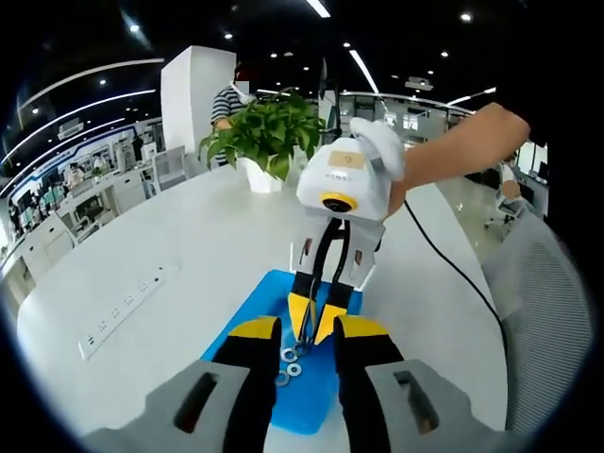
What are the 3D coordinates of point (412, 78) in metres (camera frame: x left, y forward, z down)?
(-2.894, 3.703, -4.027)

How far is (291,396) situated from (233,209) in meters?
0.496

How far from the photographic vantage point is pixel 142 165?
6.120ft

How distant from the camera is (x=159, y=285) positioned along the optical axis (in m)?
0.280

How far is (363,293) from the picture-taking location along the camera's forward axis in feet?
0.907

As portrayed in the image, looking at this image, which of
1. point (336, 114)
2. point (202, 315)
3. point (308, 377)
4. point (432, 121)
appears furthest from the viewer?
point (432, 121)

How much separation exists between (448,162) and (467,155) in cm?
2.9

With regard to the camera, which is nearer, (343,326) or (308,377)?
(343,326)

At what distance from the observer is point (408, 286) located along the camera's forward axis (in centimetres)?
27.9

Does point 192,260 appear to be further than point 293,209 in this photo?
No

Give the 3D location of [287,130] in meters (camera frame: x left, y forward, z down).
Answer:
(0.053, 0.512, -0.270)

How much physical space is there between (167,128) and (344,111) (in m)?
5.040

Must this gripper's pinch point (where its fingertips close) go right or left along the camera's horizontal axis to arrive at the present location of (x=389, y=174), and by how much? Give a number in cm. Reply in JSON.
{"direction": "right", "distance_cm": 6.0}

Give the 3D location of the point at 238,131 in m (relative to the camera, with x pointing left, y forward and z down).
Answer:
(0.192, 0.496, -0.270)

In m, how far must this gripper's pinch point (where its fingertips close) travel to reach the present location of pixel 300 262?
0.078

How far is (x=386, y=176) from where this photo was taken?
0.144 m

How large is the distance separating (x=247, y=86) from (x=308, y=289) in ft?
5.059

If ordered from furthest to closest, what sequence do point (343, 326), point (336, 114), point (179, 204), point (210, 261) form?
point (336, 114) > point (179, 204) > point (210, 261) > point (343, 326)

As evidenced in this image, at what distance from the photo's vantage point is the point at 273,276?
0.247 metres

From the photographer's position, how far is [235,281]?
30.2 centimetres

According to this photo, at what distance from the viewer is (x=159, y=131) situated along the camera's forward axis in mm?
3860

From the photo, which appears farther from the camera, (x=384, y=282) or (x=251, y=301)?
(x=384, y=282)

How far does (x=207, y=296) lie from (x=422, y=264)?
373 millimetres

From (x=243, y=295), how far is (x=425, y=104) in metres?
6.571

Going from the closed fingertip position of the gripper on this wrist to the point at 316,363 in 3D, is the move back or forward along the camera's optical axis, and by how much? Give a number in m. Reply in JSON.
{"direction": "forward", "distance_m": 0.068}

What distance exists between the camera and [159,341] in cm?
18.7

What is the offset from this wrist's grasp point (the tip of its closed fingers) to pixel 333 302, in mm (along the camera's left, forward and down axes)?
(-21, 56, 10)
